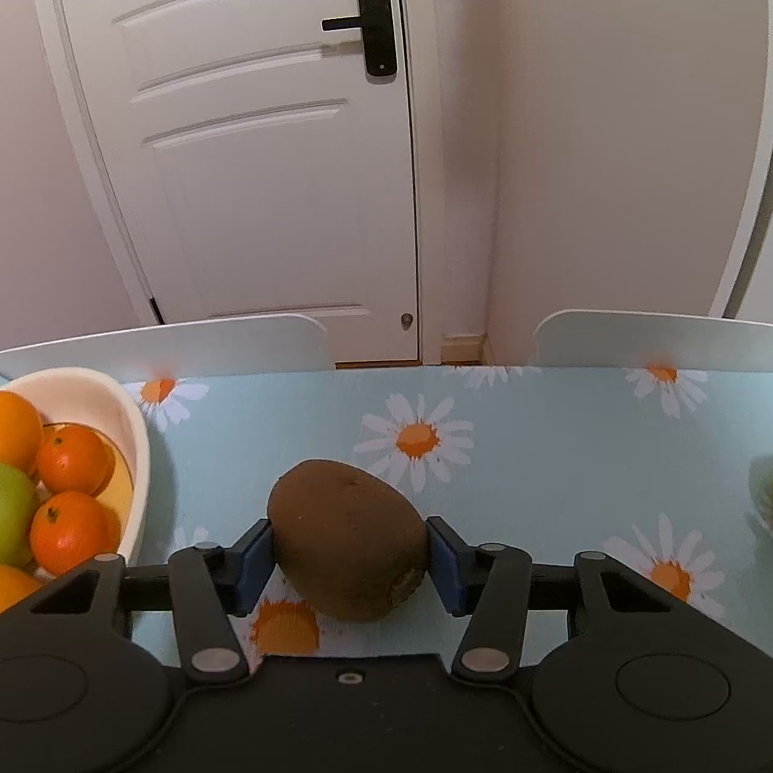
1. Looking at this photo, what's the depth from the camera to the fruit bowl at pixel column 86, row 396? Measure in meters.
0.215 meters
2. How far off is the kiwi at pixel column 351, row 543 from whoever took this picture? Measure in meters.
0.123 meters
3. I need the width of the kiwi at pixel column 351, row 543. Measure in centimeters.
4.3 centimeters
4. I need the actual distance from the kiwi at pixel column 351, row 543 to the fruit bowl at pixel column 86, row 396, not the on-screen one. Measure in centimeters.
17.5 centimeters
